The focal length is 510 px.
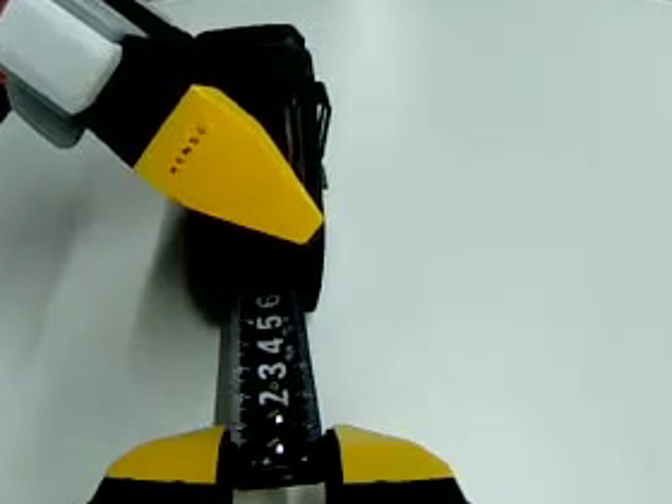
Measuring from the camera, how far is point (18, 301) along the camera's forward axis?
0.608 feet

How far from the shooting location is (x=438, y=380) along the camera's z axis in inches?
6.46

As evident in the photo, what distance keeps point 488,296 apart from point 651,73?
11.56 inches

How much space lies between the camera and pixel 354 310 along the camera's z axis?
0.186m

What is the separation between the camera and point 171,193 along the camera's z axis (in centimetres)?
13.3

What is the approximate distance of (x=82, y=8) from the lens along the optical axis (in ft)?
0.364

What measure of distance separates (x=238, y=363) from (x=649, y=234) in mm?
194

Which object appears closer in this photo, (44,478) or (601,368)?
(44,478)

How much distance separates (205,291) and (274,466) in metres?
0.095

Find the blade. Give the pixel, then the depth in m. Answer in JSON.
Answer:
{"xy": [270, 361], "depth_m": 0.137}

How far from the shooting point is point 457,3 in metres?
0.440

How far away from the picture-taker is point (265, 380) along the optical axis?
0.132 metres

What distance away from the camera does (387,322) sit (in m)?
0.182

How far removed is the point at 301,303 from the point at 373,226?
0.212 ft

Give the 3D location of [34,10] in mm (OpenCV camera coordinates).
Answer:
(-76, -60, 102)

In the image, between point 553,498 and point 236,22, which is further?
point 236,22

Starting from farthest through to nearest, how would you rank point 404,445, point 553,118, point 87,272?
point 553,118, point 87,272, point 404,445

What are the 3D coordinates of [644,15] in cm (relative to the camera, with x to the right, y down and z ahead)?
(35.7, -24.9, 45.0)
